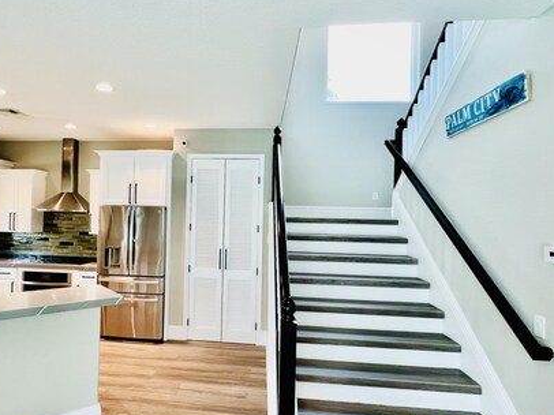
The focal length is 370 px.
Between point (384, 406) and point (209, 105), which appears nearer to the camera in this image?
point (384, 406)

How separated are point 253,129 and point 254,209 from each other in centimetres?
103

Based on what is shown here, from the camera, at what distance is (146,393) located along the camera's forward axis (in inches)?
123

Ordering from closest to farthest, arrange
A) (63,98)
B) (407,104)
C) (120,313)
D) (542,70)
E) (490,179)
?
(542,70), (490,179), (63,98), (120,313), (407,104)

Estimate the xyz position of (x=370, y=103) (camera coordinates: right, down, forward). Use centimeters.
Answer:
(121, -141, 529)

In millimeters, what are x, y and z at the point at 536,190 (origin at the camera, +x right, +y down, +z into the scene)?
(1351, -89, 2220)

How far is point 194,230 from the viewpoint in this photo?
4.64m

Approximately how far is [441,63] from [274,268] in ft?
7.58

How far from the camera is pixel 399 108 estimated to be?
17.4ft

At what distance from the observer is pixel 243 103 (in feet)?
12.1

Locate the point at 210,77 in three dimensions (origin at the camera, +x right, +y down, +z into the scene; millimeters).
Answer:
(-556, -1055, 2955)

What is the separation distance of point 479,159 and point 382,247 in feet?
4.61

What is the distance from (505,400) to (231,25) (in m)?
2.72

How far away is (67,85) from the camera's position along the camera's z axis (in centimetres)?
297

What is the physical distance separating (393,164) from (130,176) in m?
3.44

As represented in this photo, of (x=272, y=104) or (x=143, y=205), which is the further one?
(x=143, y=205)

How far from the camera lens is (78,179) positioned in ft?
17.5

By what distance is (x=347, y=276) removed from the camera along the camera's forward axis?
3583mm

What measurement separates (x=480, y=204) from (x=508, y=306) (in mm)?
761

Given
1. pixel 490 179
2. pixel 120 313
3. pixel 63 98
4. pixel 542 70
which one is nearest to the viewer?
pixel 542 70

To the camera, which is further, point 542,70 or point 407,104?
point 407,104

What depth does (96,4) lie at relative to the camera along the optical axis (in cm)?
183

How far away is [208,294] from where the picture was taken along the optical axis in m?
4.61
